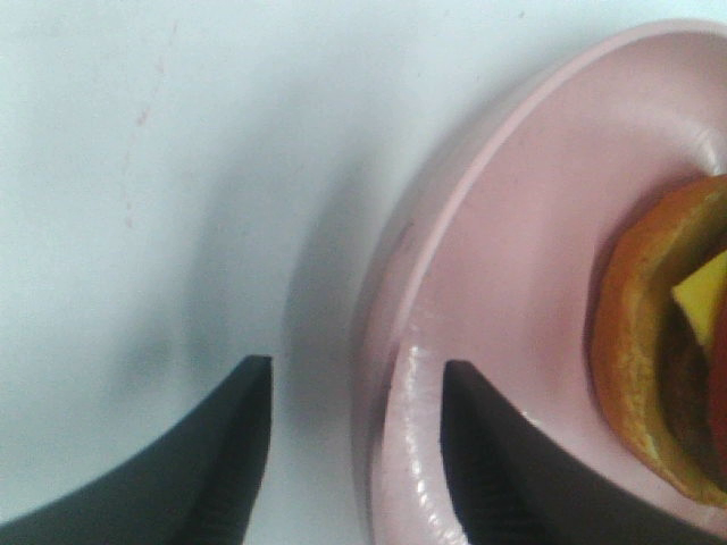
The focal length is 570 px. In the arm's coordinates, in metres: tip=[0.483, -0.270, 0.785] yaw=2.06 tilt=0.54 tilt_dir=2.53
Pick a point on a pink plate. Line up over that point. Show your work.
Pink plate: pixel (489, 261)
Spot straight below the gripper: (319, 367)
Offset right in the picture ≈ 0.050 m
Offset up in the picture ≈ 0.023 m
Picture right, in the arm's axes = (cos(yaw), sin(yaw)) = (cos(2.06), sin(2.06)) = (-0.470, 0.883)
Picture up, in the arm's axes = (-sin(yaw), cos(yaw)) = (-0.883, -0.470)
Move = offset right × picture right + offset up × picture up = 0.050 × (-0.470, 0.883) + 0.023 × (-0.883, -0.470) = (-0.044, 0.033) m
Target = tip + move = (0.483, -0.270) + (-0.044, 0.033) = (0.439, -0.237) m
Distance to move = √((-0.044)² + 0.033²) = 0.055 m
Lined up before moving (within 0.02 m)? 0.055 ≥ 0.02, so no
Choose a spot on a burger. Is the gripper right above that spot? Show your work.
Burger: pixel (665, 353)
Spot straight below the gripper: (319, 367)
Offset right in the picture ≈ 0.092 m
Offset up in the picture ≈ -0.001 m
Picture right, in the arm's axes = (cos(yaw), sin(yaw)) = (cos(2.06), sin(2.06)) = (-0.470, 0.883)
Picture up, in the arm's axes = (-sin(yaw), cos(yaw)) = (-0.883, -0.470)
Move = offset right × picture right + offset up × picture up = 0.092 × (-0.470, 0.883) + (-0.001) × (-0.883, -0.470) = (-0.042, 0.082) m
Target = tip + move = (0.483, -0.270) + (-0.042, 0.082) = (0.441, -0.188) m
Distance to move = √((-0.042)² + 0.082²) = 0.092 m
Lined up (within 0.02 m)? 0.092 ≥ 0.02, so no
